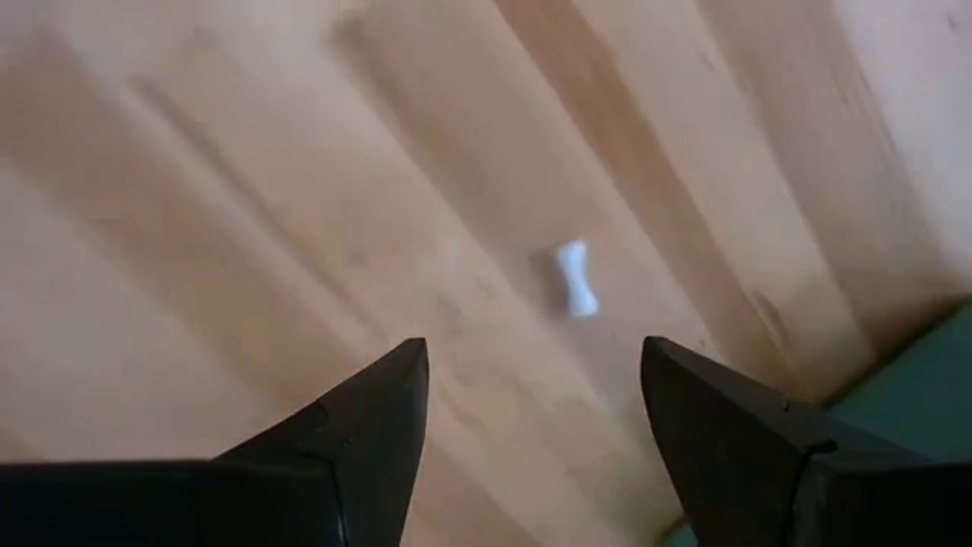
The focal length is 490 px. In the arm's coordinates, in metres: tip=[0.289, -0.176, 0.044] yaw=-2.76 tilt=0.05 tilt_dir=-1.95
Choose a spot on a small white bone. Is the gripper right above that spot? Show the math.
Small white bone: at (571, 252)
Spot straight below the gripper: (523, 281)
Error right in the picture ≈ 0.015 m
Error up in the picture ≈ 0.009 m
Picture right, in the arm's axes = (cos(yaw), sin(yaw)) = (cos(-2.76), sin(-2.76)) = (-0.928, -0.372)
Picture up, in the arm's axes = (-sin(yaw), cos(yaw)) = (0.372, -0.928)
Move = error right · picture right + error up · picture up = 0.015 · (-0.928, -0.372) + 0.009 · (0.372, -0.928) = (-0.011, -0.014) m
Target = tip + move = (0.289, -0.176) + (-0.011, -0.014) = (0.278, -0.190) m
Length of the move = √((-0.011)² + (-0.014)²) = 0.018 m
Lined up (within 0.02 m)? 0.018 < 0.02, so yes
